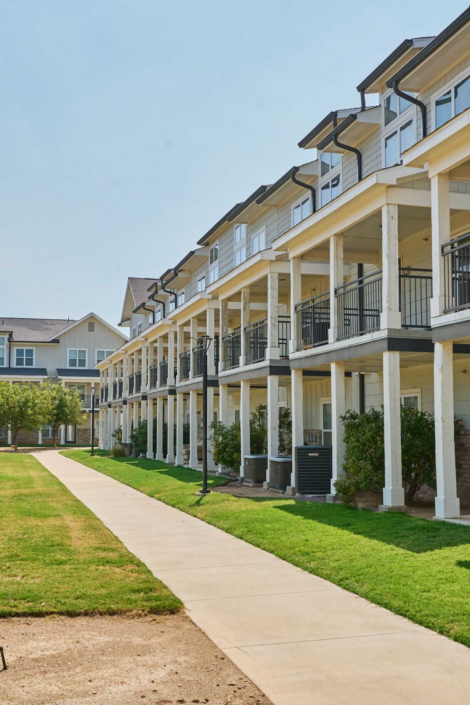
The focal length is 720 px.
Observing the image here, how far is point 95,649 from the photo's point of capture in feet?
19.9

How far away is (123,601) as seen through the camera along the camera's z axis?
7605 mm

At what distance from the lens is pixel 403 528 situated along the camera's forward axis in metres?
11.1

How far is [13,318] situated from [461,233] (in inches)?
2167

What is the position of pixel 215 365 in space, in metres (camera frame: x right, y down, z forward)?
(-0.68, 0.45, 25.45)

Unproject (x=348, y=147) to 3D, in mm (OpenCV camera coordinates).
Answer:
(2796, -5064, 17750)

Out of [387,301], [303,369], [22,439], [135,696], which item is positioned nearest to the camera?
[135,696]

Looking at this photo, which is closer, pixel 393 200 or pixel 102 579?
pixel 102 579

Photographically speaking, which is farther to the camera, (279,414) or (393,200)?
(279,414)

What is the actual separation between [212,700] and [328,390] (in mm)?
16773

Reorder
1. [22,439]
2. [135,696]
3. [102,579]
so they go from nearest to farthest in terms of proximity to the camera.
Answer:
[135,696] < [102,579] < [22,439]

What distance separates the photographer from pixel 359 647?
20.1 ft

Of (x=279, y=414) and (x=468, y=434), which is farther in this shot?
(x=279, y=414)

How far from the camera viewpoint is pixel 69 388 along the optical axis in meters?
59.0

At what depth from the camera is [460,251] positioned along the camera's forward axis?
13.8 metres

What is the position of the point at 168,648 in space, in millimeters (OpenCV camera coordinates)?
(-571, 2533, 6141)

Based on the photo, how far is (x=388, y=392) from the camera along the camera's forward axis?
13312 millimetres

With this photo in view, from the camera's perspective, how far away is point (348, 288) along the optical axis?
1992cm

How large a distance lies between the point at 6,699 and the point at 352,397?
16111 millimetres

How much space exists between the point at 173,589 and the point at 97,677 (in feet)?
9.78

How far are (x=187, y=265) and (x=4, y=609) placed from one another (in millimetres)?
26253

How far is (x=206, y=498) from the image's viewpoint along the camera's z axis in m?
16.9

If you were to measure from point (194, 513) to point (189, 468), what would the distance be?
40.5ft
